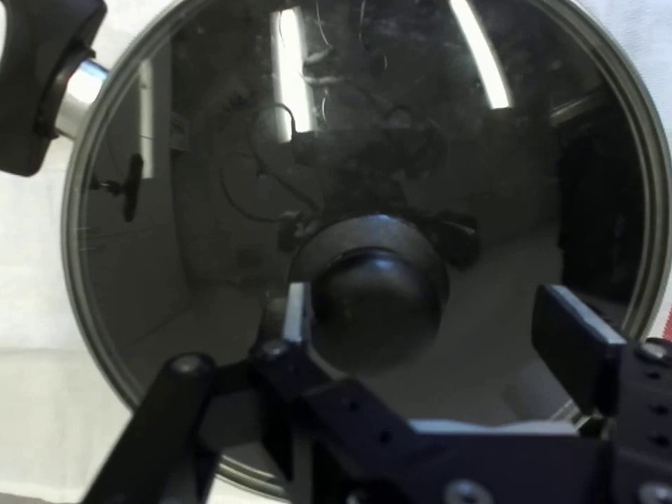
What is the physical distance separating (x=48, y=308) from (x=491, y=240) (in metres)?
0.314

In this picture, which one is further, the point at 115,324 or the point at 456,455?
the point at 115,324

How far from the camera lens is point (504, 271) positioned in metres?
0.220

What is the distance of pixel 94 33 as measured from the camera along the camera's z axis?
0.233 metres

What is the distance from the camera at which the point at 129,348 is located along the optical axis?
22.5 centimetres

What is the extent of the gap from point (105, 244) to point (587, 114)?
20.4 centimetres

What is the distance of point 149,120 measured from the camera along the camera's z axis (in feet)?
0.664

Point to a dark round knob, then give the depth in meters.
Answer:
[379, 302], 0.168 meters

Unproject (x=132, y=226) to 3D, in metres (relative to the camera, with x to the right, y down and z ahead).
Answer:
(-0.086, -0.011, 0.215)

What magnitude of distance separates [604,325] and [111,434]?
1.250 feet

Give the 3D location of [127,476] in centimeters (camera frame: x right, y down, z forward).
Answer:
(-3.4, 3.6, 8.3)

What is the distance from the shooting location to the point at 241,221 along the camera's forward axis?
8.42 inches

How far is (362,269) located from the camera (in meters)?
0.169

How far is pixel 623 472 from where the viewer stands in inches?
3.06

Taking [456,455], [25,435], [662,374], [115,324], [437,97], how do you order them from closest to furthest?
[456,455] → [662,374] → [437,97] → [115,324] → [25,435]

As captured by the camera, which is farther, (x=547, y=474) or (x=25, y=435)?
(x=25, y=435)

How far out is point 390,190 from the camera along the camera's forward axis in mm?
209

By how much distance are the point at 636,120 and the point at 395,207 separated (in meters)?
0.100
